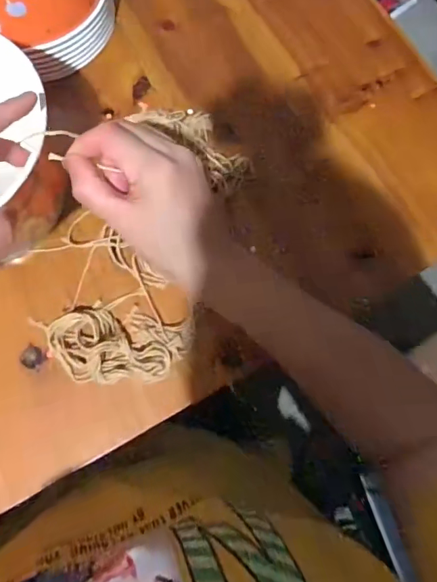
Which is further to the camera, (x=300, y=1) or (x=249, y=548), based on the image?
(x=300, y=1)

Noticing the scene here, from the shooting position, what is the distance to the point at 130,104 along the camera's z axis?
16.13 inches

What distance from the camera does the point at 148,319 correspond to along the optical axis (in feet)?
1.278

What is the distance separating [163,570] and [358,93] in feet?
1.344

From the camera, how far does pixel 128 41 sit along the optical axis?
417mm

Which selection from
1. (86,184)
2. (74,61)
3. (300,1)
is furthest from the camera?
(300,1)

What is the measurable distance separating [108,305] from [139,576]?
17.6 centimetres

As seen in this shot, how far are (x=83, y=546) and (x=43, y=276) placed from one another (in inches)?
7.27

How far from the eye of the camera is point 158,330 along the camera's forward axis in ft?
1.270

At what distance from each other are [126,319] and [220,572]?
0.182 m

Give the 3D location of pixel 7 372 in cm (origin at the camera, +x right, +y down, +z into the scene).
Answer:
(-17.0, 5.5, 38.2)

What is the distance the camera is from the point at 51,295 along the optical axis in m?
0.387

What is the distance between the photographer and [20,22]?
32.1 cm

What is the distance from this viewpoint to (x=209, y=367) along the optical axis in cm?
38.2

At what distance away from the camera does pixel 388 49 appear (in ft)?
1.439

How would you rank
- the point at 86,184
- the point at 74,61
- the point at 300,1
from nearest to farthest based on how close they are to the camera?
the point at 86,184
the point at 74,61
the point at 300,1

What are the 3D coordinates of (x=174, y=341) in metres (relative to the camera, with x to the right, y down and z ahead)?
(-0.037, 0.031, 0.385)

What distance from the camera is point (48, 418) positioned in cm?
38.4

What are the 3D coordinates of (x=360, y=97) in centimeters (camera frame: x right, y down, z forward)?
(14.8, -20.3, 42.7)

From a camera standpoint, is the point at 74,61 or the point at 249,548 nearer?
the point at 249,548

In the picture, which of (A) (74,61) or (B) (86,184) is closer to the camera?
(B) (86,184)

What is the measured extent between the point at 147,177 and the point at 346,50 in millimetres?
328
